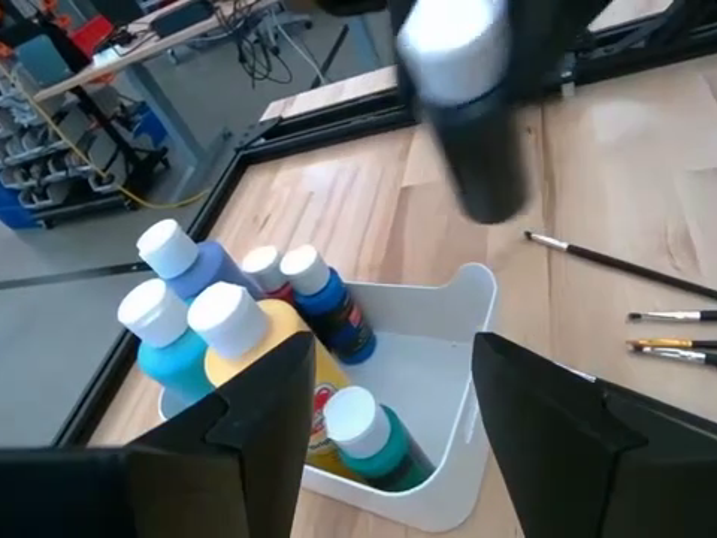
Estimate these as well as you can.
Question: If you set aside whichever of the bottle at x=327, y=307 and the white cap at x=227, y=320 is farther from the camera, is the white cap at x=227, y=320 what remains?
Answer: yes

Question: Would a sideways shift to the camera's left take the gripper away from or toward the white cap at x=227, y=320?
Answer: toward

Question: If the gripper always grabs whichever remaining object is closest to the camera, would it grab the bottle at x=327, y=307 later than the white cap at x=227, y=320?
Answer: yes

